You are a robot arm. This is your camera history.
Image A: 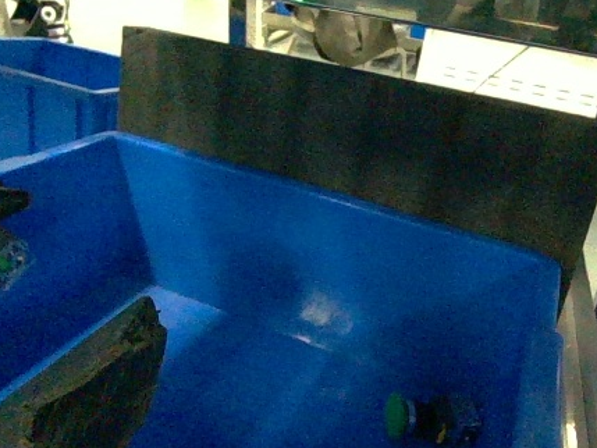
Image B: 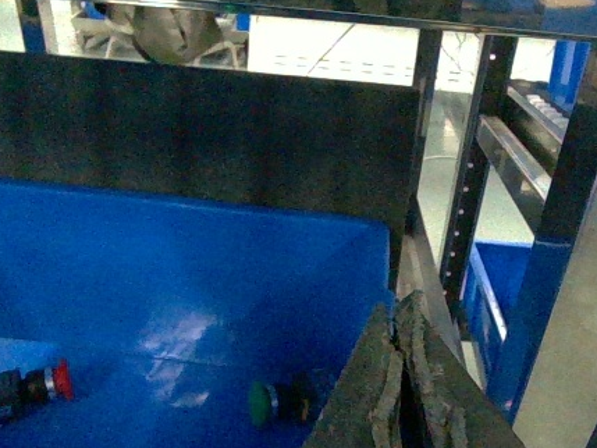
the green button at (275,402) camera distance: 48 cm
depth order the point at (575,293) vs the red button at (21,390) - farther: The red button at (21,390)
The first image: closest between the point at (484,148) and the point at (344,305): The point at (484,148)
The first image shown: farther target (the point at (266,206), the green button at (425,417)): The point at (266,206)
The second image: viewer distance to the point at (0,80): 50 cm
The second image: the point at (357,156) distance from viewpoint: 47 cm
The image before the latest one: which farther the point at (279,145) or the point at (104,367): The point at (279,145)
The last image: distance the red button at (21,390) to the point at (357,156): 34 cm
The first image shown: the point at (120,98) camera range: 61 cm
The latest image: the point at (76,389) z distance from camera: 53 cm
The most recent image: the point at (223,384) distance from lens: 53 cm
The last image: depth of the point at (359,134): 47 cm
